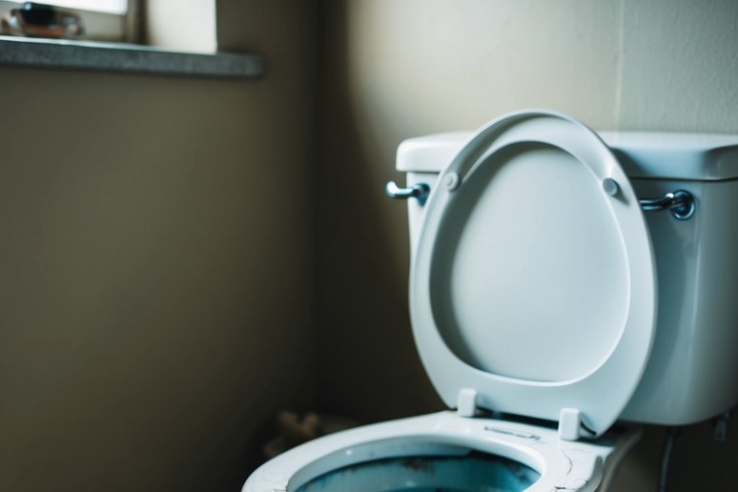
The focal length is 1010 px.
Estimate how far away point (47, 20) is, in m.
1.565
